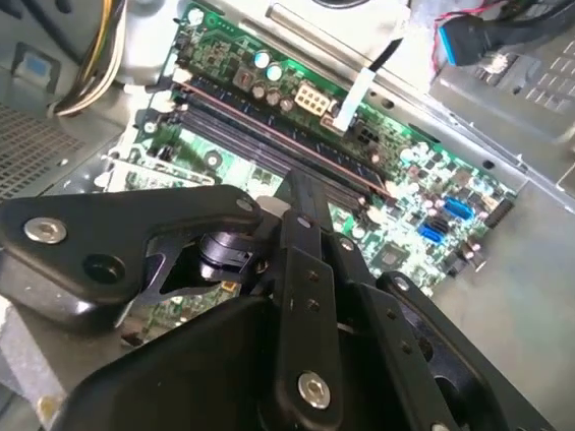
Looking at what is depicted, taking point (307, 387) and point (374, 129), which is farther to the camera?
point (374, 129)

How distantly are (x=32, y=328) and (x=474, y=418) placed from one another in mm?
88

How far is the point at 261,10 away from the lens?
226mm

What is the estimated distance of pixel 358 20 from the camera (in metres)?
0.236

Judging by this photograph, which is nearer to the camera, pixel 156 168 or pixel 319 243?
pixel 319 243

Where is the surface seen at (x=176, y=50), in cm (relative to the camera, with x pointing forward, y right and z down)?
(22.7, -6.4, -9.5)

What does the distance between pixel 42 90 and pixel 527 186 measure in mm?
327

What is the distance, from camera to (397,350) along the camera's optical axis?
7.9cm

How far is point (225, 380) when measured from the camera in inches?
2.62

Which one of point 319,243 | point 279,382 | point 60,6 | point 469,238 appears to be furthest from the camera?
point 469,238

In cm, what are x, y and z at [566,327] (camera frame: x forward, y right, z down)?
(20.9, 14.5, 5.9)

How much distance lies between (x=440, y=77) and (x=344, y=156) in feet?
0.247

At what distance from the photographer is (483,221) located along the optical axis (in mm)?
284

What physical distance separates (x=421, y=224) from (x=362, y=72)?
11.9 cm

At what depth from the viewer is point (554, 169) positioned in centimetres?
13.3

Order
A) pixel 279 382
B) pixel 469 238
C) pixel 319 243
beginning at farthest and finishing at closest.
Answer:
pixel 469 238 > pixel 319 243 > pixel 279 382

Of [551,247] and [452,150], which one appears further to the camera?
[452,150]

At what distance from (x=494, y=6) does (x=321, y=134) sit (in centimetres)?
11.3

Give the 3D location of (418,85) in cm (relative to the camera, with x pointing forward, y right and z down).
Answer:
(25.3, 8.4, -8.3)

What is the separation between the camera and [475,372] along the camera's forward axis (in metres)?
0.092

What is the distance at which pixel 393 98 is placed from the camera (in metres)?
0.254

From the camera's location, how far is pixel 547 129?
0.143 metres

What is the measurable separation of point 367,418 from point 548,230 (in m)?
0.230
